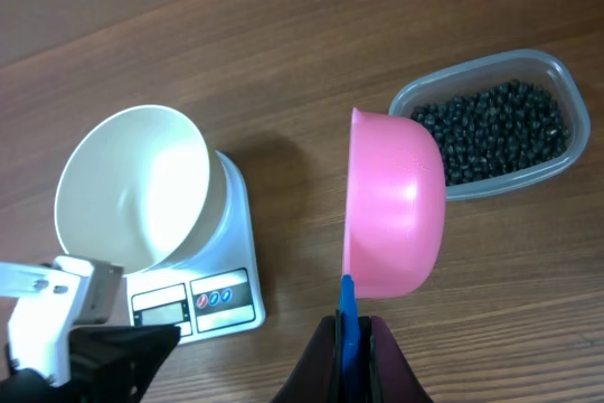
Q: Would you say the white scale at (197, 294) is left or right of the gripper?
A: left
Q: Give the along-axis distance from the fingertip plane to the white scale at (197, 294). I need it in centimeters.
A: about 23.4 cm
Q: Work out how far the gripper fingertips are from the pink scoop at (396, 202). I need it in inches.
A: about 1.5 in
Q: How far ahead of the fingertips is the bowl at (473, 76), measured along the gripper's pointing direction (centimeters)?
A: about 28.2 cm
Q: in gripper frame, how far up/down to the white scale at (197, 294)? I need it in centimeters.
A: down 17.9 cm
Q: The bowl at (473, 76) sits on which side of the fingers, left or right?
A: right
